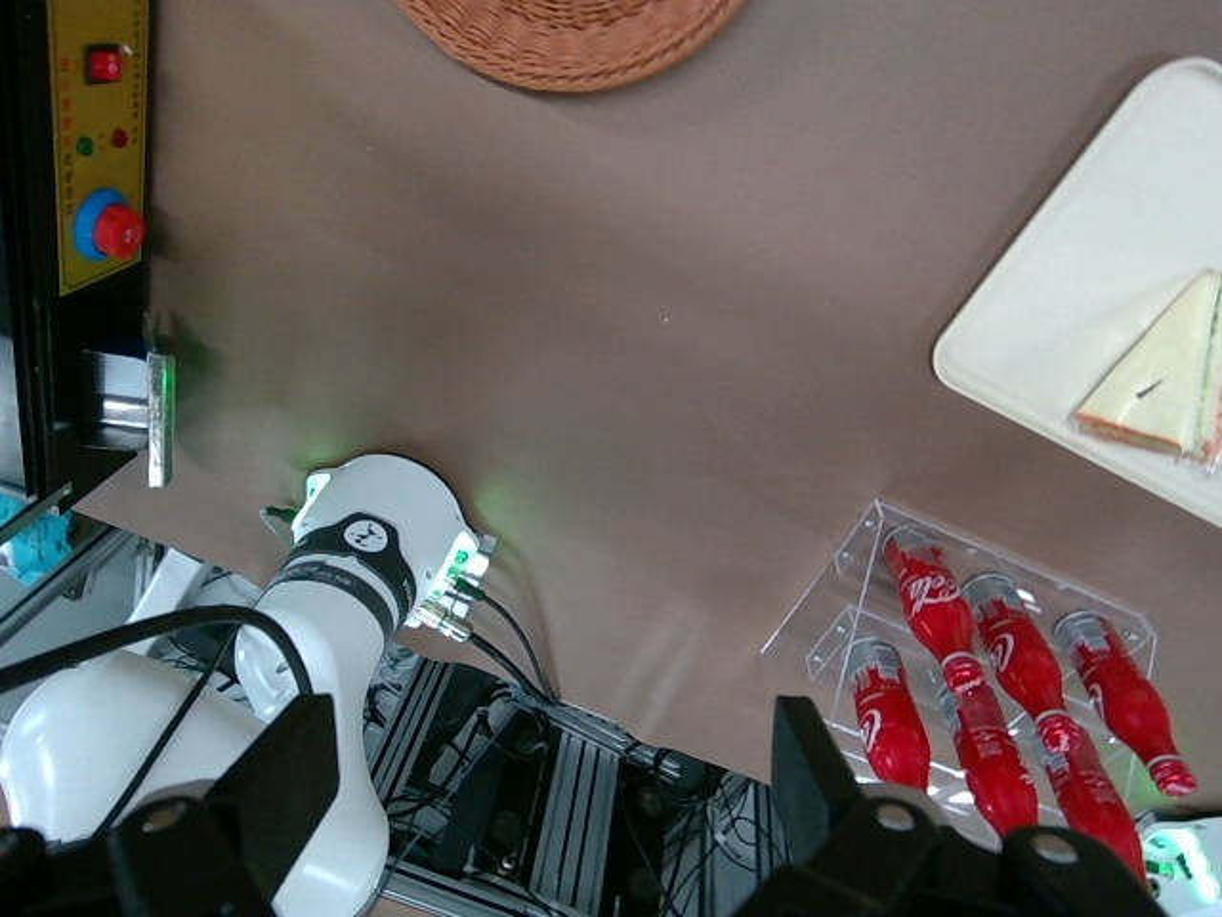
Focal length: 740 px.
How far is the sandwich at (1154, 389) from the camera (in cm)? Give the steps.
Real size ≈ 12.5 cm
Edge pixels: (1139, 448), (1180, 291)
Apparent size = √((1180 − 1139)² + (448 − 291)²) = 162 px
Depth = focal length × real size ÷ apparent size = 740 × 12.5 ÷ 162 = 57.1 cm
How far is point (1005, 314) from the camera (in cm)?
59.0
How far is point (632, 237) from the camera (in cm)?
59.8
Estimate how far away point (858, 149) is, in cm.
54.2
